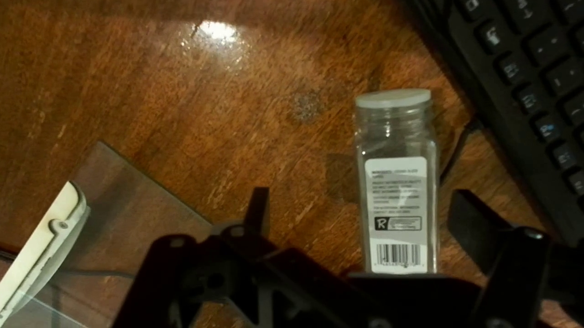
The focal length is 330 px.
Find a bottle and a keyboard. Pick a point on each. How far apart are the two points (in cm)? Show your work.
Bottle: at (396, 147), depth ≈ 17.2 cm
Keyboard: at (508, 42), depth ≈ 16.7 cm
Offset in the image plane ≈ 7.5 cm
Depth offset = 17.2 - 16.7 = 0.5 cm
Distance = sqrt(offset in the image plane^2 + depth offset^2) = sqrt(7.5^2 + 0.5^2) = 7.5 cm
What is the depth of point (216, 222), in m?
0.253
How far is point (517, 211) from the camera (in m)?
0.220
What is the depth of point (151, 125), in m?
0.231
